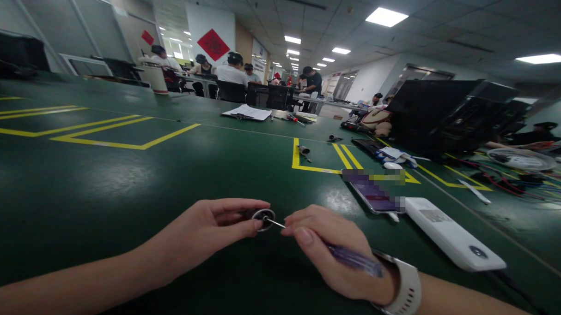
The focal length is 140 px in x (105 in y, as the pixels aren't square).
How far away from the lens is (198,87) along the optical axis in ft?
13.333

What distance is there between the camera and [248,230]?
0.506ft

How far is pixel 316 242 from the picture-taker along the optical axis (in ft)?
0.405

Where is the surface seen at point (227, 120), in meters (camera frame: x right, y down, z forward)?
(-0.247, -0.239, 0.711)

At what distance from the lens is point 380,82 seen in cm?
498.9

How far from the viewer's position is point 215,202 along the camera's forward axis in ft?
0.549

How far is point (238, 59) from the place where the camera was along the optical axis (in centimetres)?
210.3

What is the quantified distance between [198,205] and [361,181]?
0.381m

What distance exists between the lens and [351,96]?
6.954m

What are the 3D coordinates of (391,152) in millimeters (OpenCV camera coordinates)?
(437, -26, 517)

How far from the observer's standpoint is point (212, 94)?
8.982 ft

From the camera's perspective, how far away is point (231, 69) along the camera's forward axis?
6.950ft

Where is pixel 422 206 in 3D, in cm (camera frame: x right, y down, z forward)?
(29.9, 13.7, 27.5)

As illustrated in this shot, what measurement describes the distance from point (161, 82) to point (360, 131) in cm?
127.4
